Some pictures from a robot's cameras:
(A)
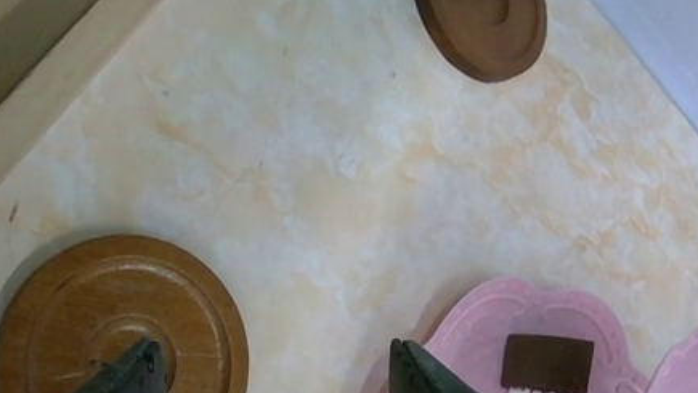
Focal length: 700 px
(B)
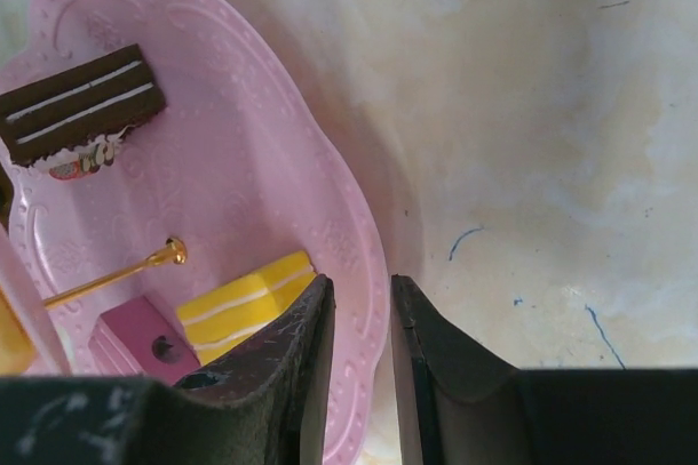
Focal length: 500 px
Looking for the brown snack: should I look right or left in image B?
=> left
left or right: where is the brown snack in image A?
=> right
